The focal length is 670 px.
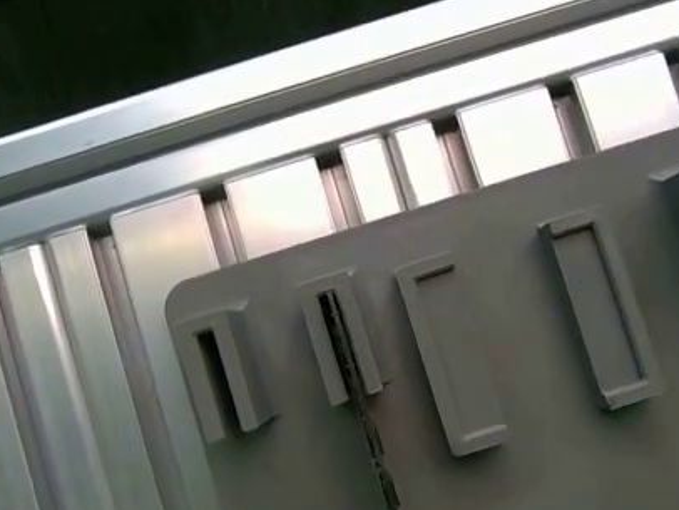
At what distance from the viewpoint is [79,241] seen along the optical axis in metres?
0.220

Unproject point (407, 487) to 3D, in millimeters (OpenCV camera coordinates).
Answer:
(21, 72, 200)

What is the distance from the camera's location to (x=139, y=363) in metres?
0.216

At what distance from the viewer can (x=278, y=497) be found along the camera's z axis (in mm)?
202

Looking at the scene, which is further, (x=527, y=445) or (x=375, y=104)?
(x=375, y=104)

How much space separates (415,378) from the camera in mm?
203

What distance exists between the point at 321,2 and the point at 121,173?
0.972 m

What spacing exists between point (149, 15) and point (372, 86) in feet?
3.337

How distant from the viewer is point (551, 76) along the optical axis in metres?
0.220

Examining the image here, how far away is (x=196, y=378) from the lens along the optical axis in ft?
0.602

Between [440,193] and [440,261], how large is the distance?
0.030m

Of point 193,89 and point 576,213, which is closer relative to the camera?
point 576,213

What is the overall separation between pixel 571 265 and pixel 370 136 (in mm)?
76

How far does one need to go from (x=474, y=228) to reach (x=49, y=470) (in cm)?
15.8

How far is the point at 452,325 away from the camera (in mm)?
195

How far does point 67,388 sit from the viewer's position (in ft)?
0.705

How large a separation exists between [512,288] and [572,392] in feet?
0.121

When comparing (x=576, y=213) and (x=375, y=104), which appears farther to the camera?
(x=375, y=104)

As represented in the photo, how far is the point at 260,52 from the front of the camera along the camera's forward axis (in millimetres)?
1108

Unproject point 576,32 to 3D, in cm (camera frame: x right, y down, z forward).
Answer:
(7.8, -7.3, 22.1)

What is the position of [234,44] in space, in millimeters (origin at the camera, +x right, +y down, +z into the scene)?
(-171, -344, 1112)
